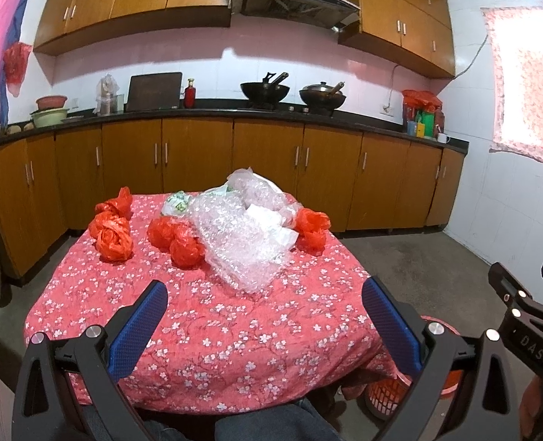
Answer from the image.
What's the depth of pixel <199, 164> in this frame?
Answer: 3.8 feet.
What's the depth of pixel <321, 53> in this frame?
Answer: 4.9 feet.
What's the depth of pixel <372, 218> in this frame?
Answer: 5.0 feet.
What's the depth of pixel <146, 209> in this frame?
Answer: 1.8 feet.
What's the depth of pixel <340, 110> in this frame?
Answer: 5.6 feet.
What's the depth of pixel <420, 133> in this frame?
Answer: 5.5 feet.
